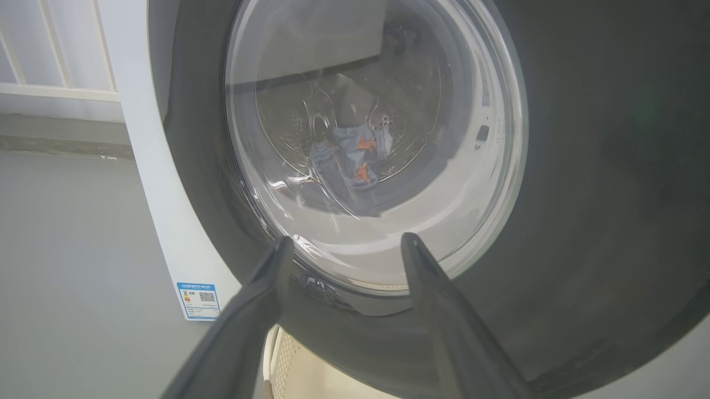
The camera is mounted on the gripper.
- the surface at (65, 251) camera distance: 66 centimetres
- the surface at (388, 185) / the surface at (305, 358) distance: 39 centimetres
- z offset the surface at (97, 247) from the surface at (388, 185): 23 centimetres
- lens-to-surface at (95, 369) distance: 46 centimetres
- distance between the surface at (95, 369) and the surface at (65, 251): 40 centimetres
- the surface at (94, 174) rearward offset from the surface at (120, 31): 66 centimetres
- the surface at (305, 358) depth: 55 centimetres
